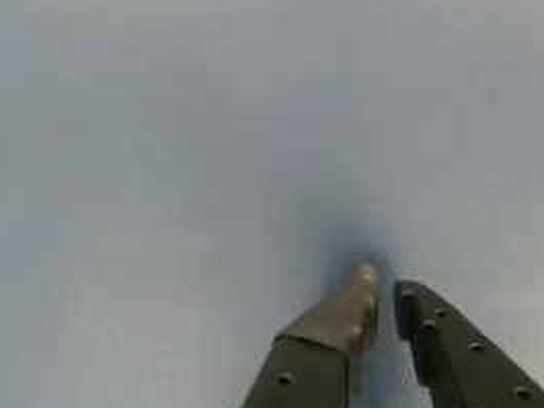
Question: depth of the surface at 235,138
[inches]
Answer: I'd say 5.0 inches.

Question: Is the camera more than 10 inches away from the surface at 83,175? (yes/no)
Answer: no

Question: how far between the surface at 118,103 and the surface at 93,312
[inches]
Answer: My estimate is 2.1 inches.

